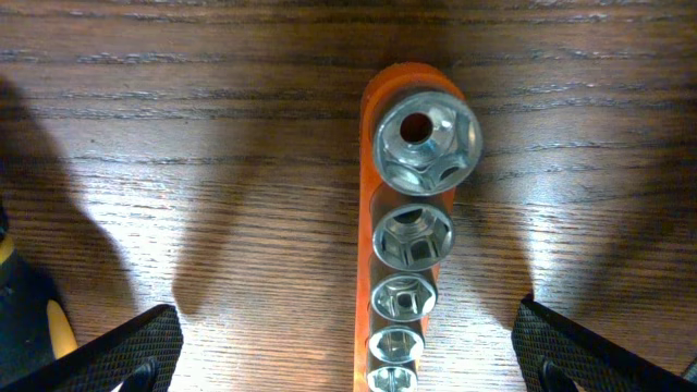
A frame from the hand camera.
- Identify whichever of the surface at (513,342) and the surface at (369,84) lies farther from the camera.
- The surface at (513,342), by depth.
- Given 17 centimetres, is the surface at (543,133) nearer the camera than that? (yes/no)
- Yes.
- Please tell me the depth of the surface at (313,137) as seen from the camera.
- 7.3 centimetres from the camera.
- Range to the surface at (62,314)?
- It's roughly 9.6 centimetres from the lens.
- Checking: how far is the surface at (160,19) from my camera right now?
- 6.3 centimetres, roughly.
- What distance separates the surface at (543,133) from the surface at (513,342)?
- I get 6.0 centimetres.
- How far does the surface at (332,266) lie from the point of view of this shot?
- 9.0 centimetres or so.
